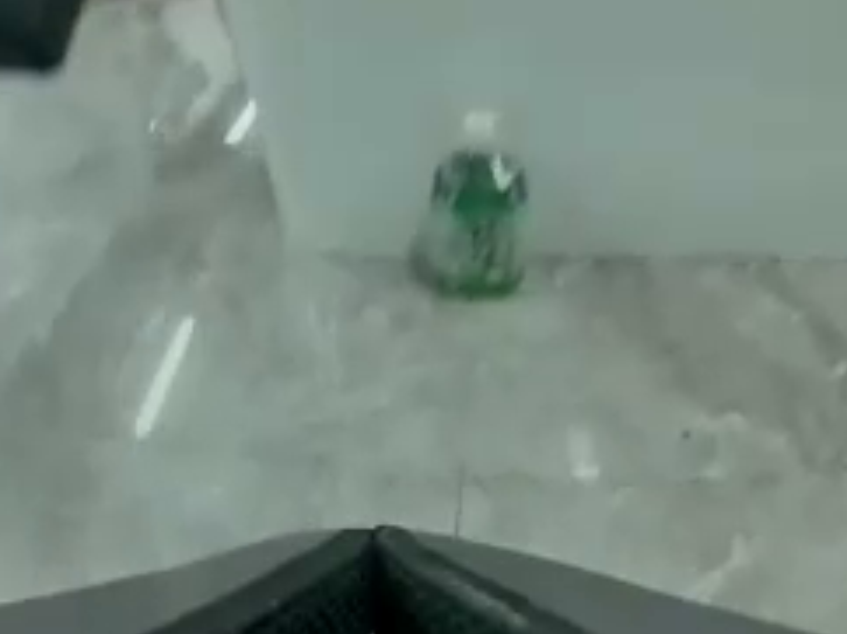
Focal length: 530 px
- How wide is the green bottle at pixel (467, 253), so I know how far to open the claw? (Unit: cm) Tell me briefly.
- The width across the green bottle at pixel (467, 253) works out to 9.6 cm.
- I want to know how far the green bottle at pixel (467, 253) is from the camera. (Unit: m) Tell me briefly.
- The estimated depth of the green bottle at pixel (467, 253) from the camera is 0.563 m.
